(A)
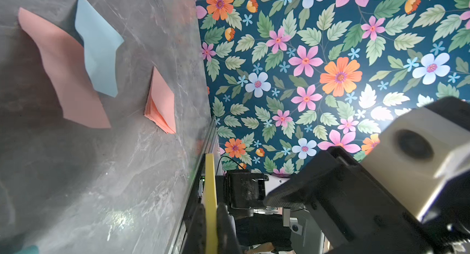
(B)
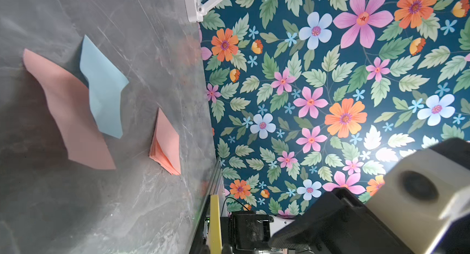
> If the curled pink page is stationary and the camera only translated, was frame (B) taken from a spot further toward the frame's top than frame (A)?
Yes
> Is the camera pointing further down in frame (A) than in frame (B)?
Yes
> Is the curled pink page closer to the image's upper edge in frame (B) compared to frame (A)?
No
